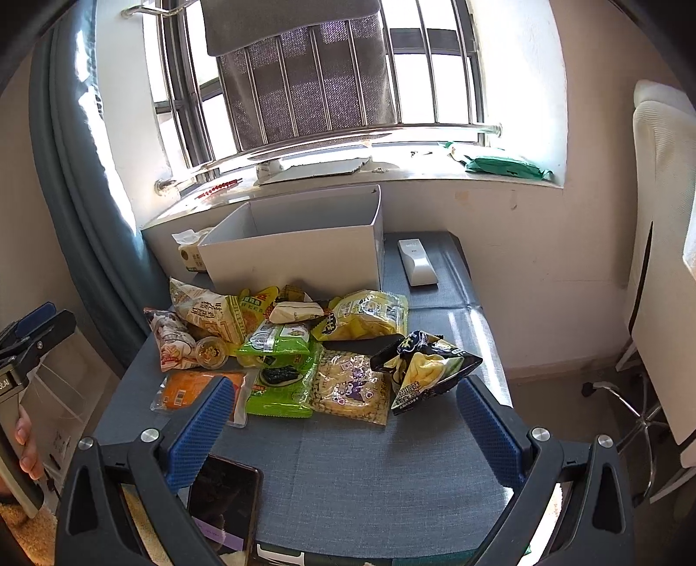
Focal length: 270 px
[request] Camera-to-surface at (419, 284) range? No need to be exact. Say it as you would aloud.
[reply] Forty centimetres.
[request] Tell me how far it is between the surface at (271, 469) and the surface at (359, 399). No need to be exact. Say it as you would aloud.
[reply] Twelve centimetres.
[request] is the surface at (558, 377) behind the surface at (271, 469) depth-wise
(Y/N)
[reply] Y.
